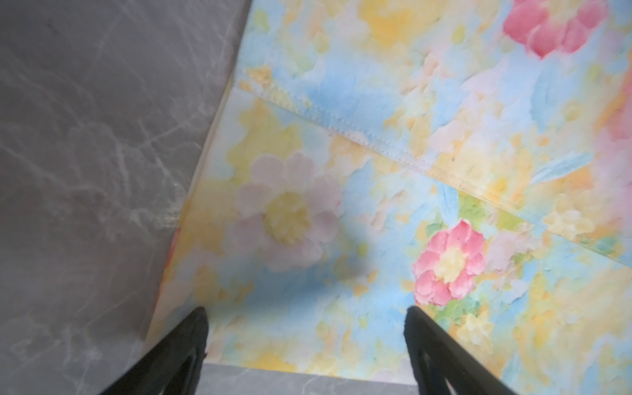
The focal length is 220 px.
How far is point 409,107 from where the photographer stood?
10.0 centimetres

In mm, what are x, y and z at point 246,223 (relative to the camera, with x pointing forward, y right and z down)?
(99, -28, 13)

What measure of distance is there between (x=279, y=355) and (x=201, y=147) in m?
0.10

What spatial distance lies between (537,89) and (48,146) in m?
0.21

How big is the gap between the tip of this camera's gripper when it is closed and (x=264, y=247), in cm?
3.5

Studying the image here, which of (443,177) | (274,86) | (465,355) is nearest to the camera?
(465,355)

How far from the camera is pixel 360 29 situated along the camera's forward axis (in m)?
0.09

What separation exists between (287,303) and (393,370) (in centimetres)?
8.2

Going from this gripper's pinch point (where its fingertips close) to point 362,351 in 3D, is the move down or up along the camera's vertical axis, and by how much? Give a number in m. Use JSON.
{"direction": "down", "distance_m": 0.033}

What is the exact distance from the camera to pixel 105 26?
3.01 inches

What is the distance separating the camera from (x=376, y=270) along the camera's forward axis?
0.381 ft

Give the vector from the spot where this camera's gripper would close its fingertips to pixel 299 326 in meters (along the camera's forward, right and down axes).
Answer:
(0.021, -0.004, 0.014)

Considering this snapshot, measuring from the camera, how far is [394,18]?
0.09 m

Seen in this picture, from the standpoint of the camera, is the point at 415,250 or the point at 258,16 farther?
the point at 415,250

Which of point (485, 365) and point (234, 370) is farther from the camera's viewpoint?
point (485, 365)

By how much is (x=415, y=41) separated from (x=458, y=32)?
21 millimetres

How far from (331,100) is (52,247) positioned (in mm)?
124

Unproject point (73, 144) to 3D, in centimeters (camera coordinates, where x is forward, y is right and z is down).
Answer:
(8.1, -8.6, -1.7)

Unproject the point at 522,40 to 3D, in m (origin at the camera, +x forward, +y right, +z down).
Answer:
(0.102, 0.099, -0.066)

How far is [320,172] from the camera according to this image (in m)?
0.10

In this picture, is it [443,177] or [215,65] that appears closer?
[215,65]

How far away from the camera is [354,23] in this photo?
0.293 ft

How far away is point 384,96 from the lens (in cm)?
9.7

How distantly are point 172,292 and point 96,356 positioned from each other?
4.3 centimetres

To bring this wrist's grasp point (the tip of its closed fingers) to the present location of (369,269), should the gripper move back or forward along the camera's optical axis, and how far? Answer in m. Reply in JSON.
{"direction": "forward", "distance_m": 0.021}

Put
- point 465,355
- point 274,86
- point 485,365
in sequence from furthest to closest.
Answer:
point 485,365 → point 274,86 → point 465,355

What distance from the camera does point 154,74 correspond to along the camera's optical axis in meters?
0.08
